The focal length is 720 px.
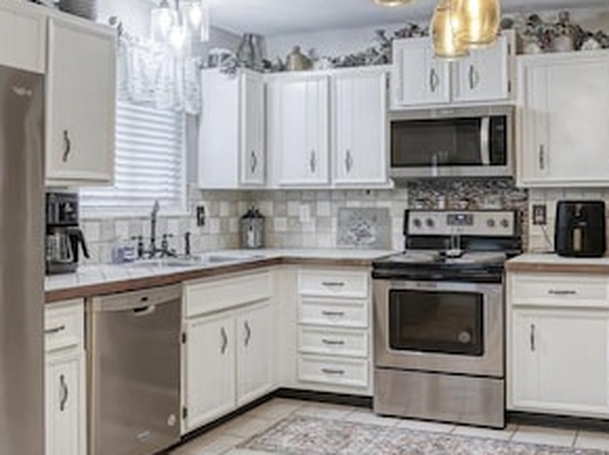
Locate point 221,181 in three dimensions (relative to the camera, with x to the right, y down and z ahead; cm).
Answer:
(-52, -31, 475)

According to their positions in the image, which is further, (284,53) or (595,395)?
(284,53)

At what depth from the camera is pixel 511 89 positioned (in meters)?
4.08

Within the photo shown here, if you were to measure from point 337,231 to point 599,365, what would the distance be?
202cm

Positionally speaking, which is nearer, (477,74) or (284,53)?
(477,74)

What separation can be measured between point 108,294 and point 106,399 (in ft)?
1.45

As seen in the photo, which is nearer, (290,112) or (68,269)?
(68,269)

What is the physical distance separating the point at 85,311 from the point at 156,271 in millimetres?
552

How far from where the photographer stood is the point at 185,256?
4528 mm

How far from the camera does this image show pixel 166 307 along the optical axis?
3.51 m

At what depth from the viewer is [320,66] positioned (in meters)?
4.91

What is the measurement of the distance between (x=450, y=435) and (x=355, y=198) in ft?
5.87

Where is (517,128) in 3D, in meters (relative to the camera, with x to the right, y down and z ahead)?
(1.25, -0.58, 4.09)

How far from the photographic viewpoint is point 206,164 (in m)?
4.79

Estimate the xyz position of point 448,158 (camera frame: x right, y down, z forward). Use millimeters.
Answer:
(873, -420, 4256)

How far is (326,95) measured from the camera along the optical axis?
15.4ft

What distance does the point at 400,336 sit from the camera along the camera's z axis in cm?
412

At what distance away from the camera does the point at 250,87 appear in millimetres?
4774

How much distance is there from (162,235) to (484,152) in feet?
6.54

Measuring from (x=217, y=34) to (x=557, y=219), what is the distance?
2.63 meters

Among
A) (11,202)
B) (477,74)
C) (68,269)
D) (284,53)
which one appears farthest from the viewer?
(284,53)

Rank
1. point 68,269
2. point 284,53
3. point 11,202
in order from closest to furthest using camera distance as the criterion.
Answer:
point 11,202 → point 68,269 → point 284,53

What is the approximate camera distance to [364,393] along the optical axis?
4325mm
